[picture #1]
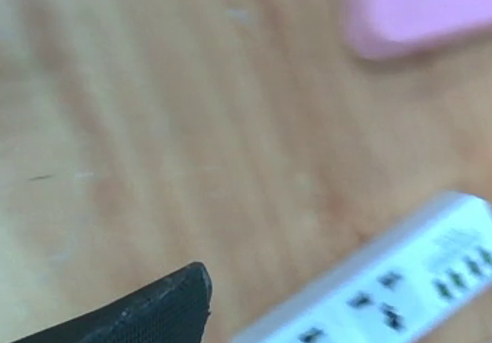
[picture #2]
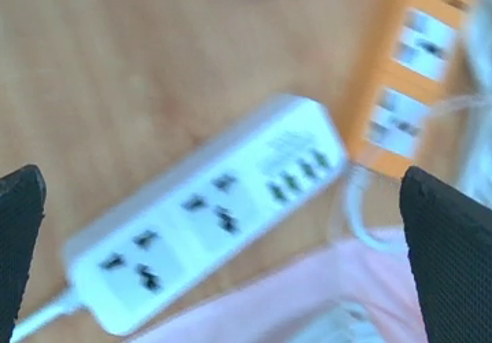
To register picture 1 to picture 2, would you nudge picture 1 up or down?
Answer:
up
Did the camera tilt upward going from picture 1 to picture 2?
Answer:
no
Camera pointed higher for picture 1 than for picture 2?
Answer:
yes
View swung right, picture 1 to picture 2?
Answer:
yes
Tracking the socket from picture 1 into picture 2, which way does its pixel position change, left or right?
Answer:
left
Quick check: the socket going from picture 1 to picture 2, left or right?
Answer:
left
